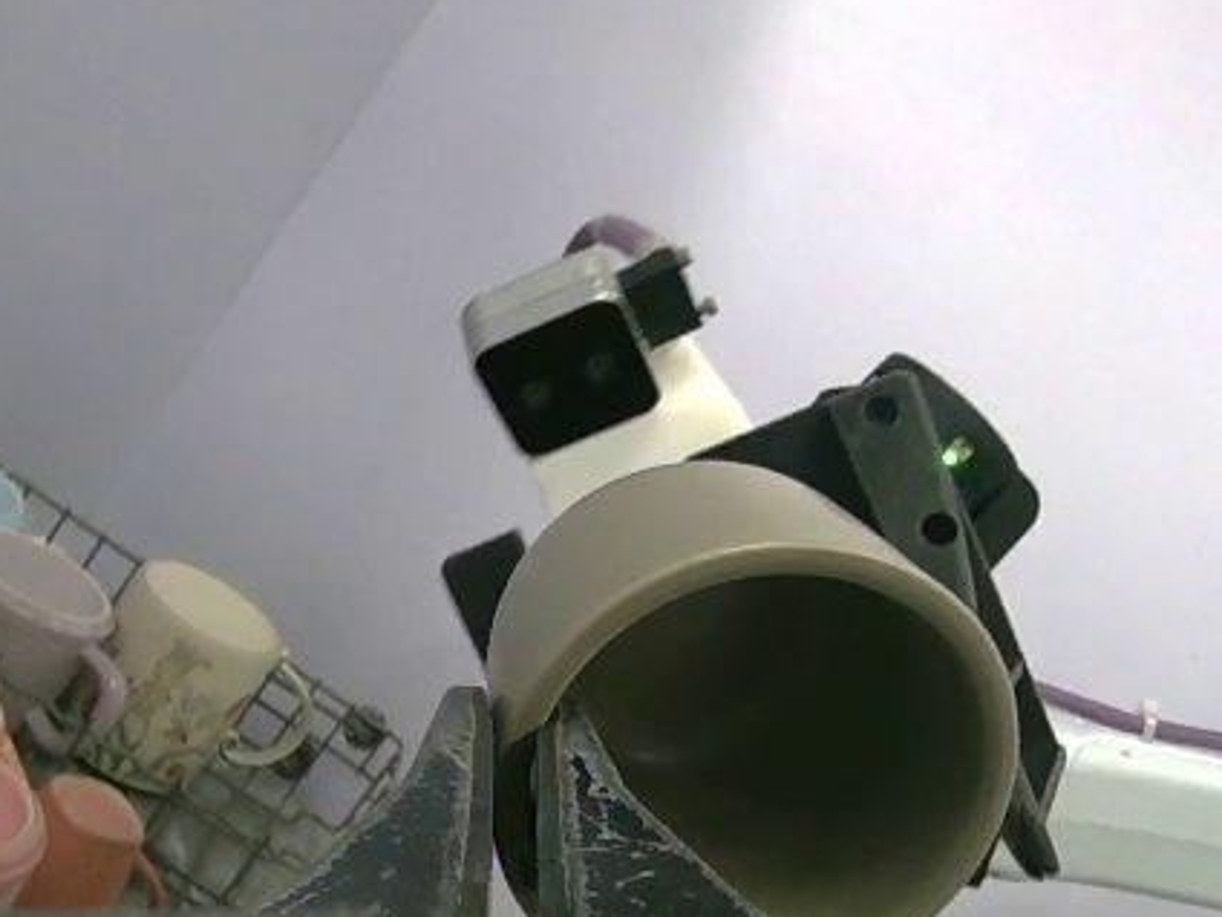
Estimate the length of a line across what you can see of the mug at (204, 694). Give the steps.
Physical span ≈ 12.7 cm
Opposite edges: (181, 782), (233, 590)
Span in pixels = √((233 − 181)² + (782 − 590)²) = 199 px
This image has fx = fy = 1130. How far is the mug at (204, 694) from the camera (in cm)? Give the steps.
Distance from the camera = focal length × physical span / span in pixels = 1130 × 12.7 / 199 = 72.1 cm
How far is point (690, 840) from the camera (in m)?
0.175
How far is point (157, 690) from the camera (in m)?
0.673
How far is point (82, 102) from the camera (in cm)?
69.5
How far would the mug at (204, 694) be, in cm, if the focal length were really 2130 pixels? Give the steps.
Distance from the camera = focal length × physical span / span in pixels = 2130 × 12.7 / 199 = 135.9 cm
